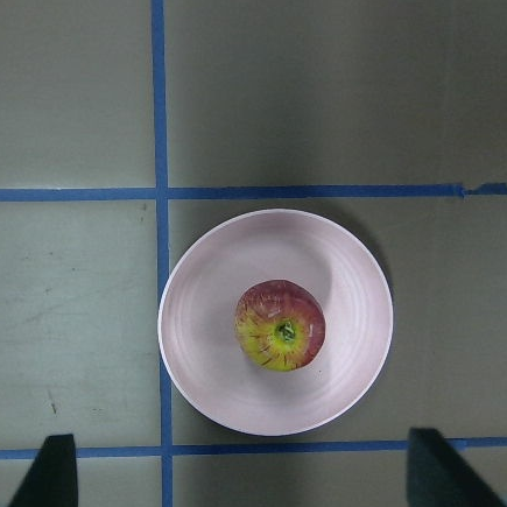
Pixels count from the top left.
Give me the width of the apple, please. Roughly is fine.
69 mm

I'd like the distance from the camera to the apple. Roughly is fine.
409 mm

